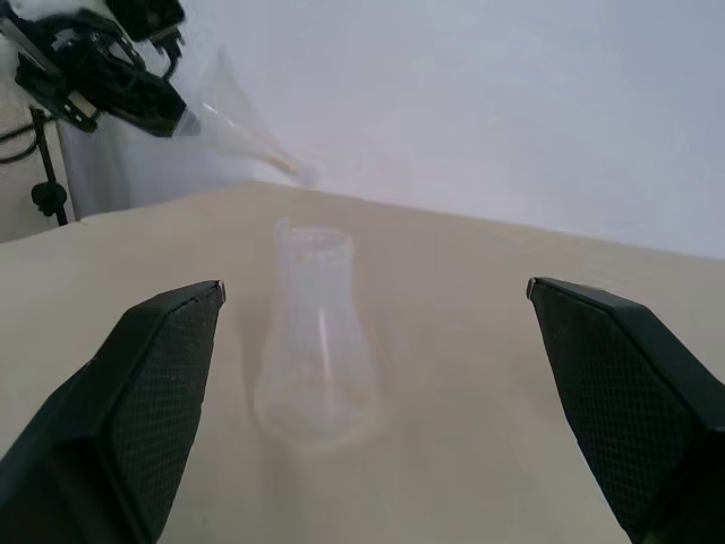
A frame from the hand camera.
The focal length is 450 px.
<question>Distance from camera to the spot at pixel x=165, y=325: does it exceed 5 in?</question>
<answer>nope</answer>
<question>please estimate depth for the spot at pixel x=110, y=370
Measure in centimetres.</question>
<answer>6.2 cm</answer>
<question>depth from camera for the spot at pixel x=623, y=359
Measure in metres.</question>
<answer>0.069 m</answer>
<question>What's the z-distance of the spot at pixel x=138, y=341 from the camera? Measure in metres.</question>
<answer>0.067 m</answer>
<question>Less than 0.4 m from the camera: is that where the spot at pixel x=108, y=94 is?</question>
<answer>yep</answer>
